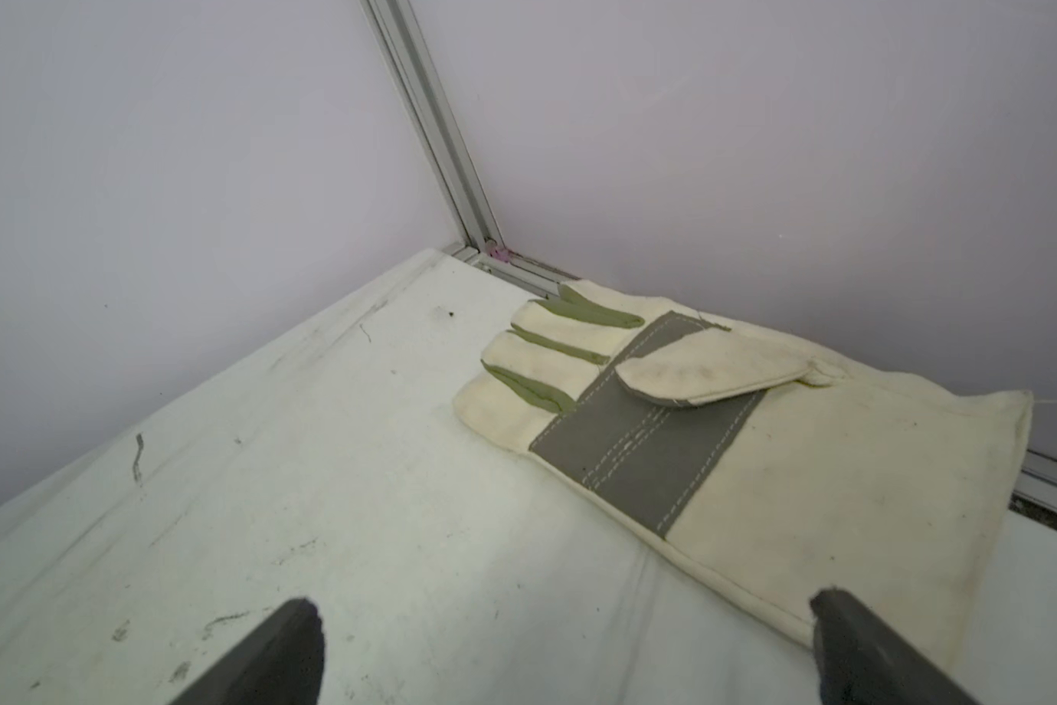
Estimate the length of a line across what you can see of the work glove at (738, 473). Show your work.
True size ~ 23.6 cm
Opposite edges: (454, 399), (995, 540)
Apparent size = sqrt((995 - 454)**2 + (540 - 399)**2) = 559 px
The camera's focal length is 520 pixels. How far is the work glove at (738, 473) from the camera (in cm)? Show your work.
Depth = focal length * true size / apparent size = 520 * 23.6 / 559 = 22.0 cm
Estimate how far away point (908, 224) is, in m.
0.224
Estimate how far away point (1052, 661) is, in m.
0.138
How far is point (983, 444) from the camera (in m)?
0.186
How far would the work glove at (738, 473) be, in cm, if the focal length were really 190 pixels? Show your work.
Depth = focal length * true size / apparent size = 190 * 23.6 / 559 = 8.0 cm
